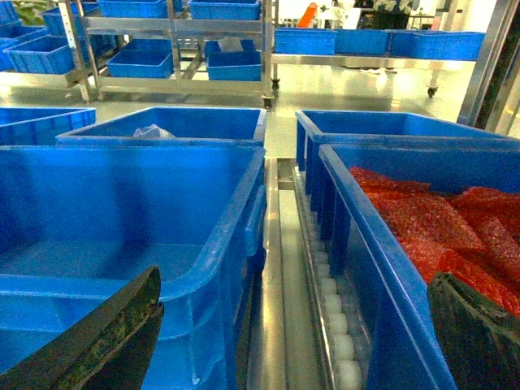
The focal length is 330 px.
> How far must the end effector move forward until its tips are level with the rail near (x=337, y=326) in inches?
about 7.6 in
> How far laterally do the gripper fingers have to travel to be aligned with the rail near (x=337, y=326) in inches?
3.0 in to the right
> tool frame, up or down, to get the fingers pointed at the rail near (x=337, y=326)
down
